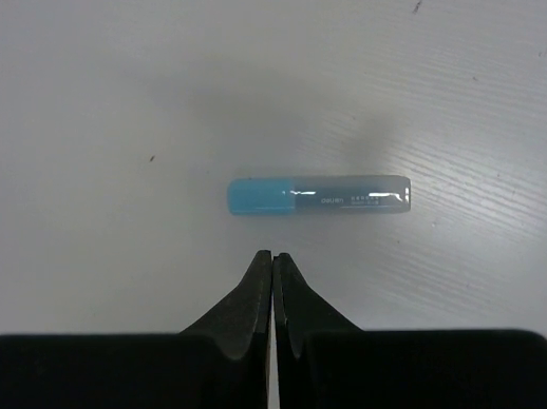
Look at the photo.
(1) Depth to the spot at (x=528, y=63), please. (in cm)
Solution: The camera is 24.1 cm from the spot at (x=528, y=63).
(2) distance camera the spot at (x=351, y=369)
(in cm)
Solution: Around 3.2 cm.
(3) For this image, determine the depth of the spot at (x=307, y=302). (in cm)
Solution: The depth is 9.6 cm.
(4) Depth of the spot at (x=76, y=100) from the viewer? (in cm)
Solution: That's 30.8 cm.
